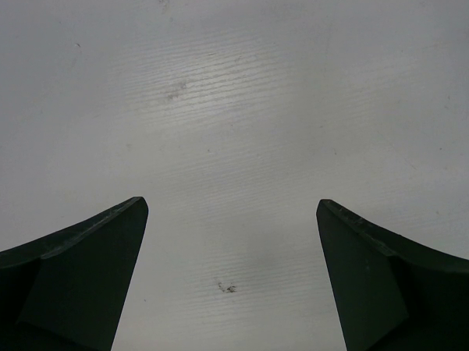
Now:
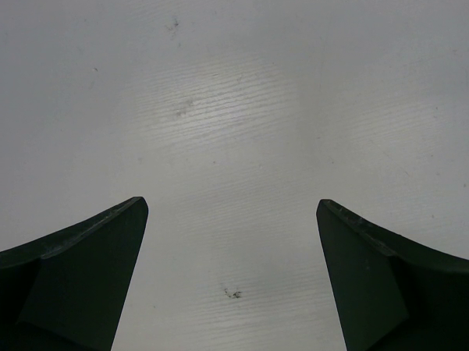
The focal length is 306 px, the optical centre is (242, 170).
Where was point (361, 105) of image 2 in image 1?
[368, 92]
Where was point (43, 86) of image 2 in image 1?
[19, 63]
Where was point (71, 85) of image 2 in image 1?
[51, 62]
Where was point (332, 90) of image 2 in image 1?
[337, 75]
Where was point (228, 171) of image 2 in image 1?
[223, 160]
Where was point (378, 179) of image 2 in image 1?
[382, 173]
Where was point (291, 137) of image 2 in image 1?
[292, 125]
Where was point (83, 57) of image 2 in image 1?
[64, 30]
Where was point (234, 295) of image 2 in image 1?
[228, 289]
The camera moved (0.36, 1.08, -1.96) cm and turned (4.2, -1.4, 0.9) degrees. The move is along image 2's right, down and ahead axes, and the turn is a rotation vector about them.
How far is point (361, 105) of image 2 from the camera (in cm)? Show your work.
In image 1: (368, 92)
Lens distortion: small
With the camera's turn undone = (368, 92) rotated by (-4.2, 1.4, -0.9) degrees = (374, 113)
Disparity in x = 374 - 361 = 13 px
Pixels from centre = 374 - 242 = 132 px
Depth = (focal length * move right - pixels from centre * move ahead) / disparity = (306 * 0.36 - 132 * (-1.96)) / 13 = (110.16 - (-258.72)) / 13 = 368.88 / 13 = 28.4 cm
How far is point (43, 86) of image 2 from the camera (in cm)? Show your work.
In image 1: (19, 63)
Lens distortion: small
With the camera's turn undone = (19, 63) rotated by (-4.2, 1.4, -0.9) degrees = (34, 92)
Disparity in x = 34 - 43 = -9 px, too small to triangulate
Depth: about 32.1 cm
